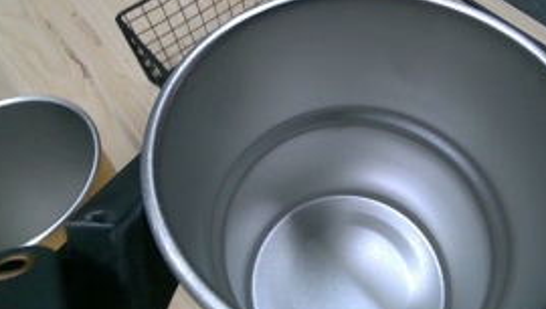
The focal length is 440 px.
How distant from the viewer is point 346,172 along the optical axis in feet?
0.40

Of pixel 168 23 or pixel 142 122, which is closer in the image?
pixel 142 122

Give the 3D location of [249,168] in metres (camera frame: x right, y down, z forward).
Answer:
(-0.005, 0.003, 0.106)

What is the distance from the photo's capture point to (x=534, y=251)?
79 mm

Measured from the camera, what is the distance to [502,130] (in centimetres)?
8.8

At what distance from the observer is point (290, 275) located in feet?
0.38

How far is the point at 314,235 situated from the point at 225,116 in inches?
1.85

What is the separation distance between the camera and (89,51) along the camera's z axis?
0.40m

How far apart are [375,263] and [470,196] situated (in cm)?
3.1

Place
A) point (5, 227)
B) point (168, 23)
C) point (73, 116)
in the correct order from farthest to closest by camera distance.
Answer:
point (168, 23) > point (5, 227) > point (73, 116)

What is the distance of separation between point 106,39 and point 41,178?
7.10 inches

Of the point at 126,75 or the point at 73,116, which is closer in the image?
the point at 73,116

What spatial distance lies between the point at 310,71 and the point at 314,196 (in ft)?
0.13

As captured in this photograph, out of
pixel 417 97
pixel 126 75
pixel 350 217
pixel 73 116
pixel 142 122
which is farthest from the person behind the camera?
pixel 126 75

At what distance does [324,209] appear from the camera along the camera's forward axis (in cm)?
12.6

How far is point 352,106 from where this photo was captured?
4.21 inches

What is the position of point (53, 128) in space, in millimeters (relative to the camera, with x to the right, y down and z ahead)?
(-116, -14, 245)

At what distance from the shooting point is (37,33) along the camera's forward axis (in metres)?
0.42

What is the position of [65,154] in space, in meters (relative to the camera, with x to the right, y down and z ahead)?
(-0.117, 0.000, 0.261)

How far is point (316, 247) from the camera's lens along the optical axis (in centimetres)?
12.0

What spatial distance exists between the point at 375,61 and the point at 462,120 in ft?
0.08

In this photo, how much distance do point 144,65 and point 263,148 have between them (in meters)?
0.27
